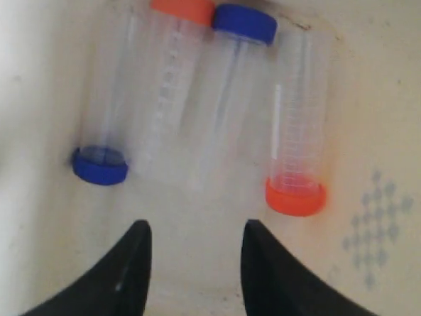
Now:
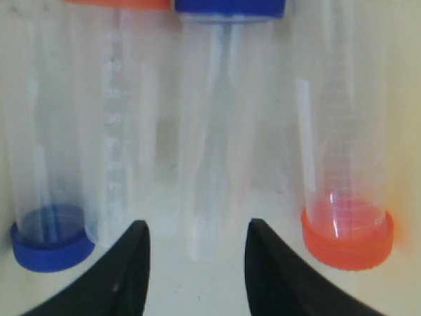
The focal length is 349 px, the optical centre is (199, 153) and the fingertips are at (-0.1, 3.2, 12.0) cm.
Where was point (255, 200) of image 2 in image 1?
[238, 166]
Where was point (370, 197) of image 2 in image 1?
[309, 169]
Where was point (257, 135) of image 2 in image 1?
[246, 120]
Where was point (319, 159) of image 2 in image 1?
[282, 139]
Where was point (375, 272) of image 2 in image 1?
[308, 220]
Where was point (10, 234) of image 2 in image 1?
[73, 155]
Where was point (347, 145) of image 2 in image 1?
[299, 133]
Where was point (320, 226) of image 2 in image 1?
[276, 184]
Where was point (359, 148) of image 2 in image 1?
[306, 136]
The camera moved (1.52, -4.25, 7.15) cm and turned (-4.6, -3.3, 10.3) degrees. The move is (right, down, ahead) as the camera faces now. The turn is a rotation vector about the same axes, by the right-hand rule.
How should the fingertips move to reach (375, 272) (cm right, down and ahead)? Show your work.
Same point in image 1: (308, 220)
Lens distortion: small
Without the rotation = (308, 220) rotated by (4.6, 3.3, -10.3) degrees = (337, 170)
Shift in y = 170 - 272 = -102 px
Pixels from centre = 170 - 153 = 17 px
Depth = (focal length * move down - pixels from centre * move ahead) / shift = (349 * (-4.25) - 17 * 7.15) / (-102) = (-1483.25 - 121.55) / (-102) = -1604.8 / (-102) = 15.7 cm
Right of the camera = (x - centre x) * depth / focal length = (375 - 199) * 15.7 / 349 = 7.9 cm
Down from the camera = (y - centre y) * depth / focal length = (272 - 153) * 15.7 / 349 = 5.4 cm
From the fingertips = (right, down, depth) - fingertips = (7.9, 5.4, 15.7) - (-0.1, 3.2, 12.0) = (8.0, 2.2, 3.7) cm
Between the fingers? no
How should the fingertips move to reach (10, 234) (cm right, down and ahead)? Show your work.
Same point in image 1: (73, 155)
Lens distortion: small
Without the rotation = (73, 155) rotated by (4.6, 3.3, -10.3) degrees = (95, 148)
Shift in y = 148 - 234 = -86 px
Pixels from centre = 148 - 153 = -5 px
Depth = (focal length * move down - pixels from centre * move ahead) / shift = (349 * (-4.25) - (-5) * 7.15) / (-86) = (-1483.25 - (-35.75)) / (-86) = -1447.5 / (-86) = 16.8 cm
Right of the camera = (x - centre x) * depth / focal length = (10 - 199) * 16.8 / 349 = -9.1 cm
Down from the camera = (y - centre y) * depth / focal length = (234 - 153) * 16.8 / 349 = 3.9 cm
From the fingertips = (right, down, depth) - fingertips = (-9.1, 3.9, 16.8) - (-0.1, 3.2, 12.0) = (-9.0, 0.7, 4.8) cm
Between the fingers? no
